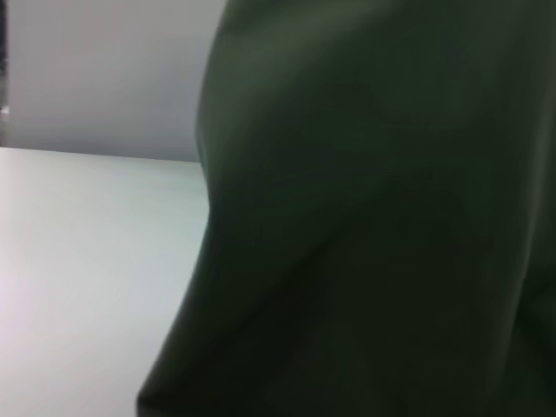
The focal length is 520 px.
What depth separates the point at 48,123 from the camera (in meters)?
0.666

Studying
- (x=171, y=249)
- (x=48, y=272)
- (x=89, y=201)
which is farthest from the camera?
(x=89, y=201)

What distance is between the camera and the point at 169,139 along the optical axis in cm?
71.0

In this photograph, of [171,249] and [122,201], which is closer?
[171,249]

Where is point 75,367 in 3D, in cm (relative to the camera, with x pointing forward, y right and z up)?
(27.7, -10.8, -8.2)

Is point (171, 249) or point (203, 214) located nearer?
point (171, 249)

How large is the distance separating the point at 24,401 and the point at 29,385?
1.3 centimetres

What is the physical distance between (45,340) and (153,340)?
0.189 feet

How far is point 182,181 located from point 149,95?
14.6cm

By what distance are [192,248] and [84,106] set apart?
33.1 cm

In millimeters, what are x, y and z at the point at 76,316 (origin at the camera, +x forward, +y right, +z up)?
(320, -125, -64)

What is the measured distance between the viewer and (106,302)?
0.339 meters

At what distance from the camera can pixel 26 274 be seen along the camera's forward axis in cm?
35.8

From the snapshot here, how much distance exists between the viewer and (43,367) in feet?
0.895

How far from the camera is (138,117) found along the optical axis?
690 mm

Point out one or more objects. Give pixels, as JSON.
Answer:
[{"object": "shirt", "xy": [373, 217]}]

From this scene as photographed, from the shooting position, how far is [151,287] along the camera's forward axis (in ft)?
1.207

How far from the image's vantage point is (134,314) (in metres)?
0.331
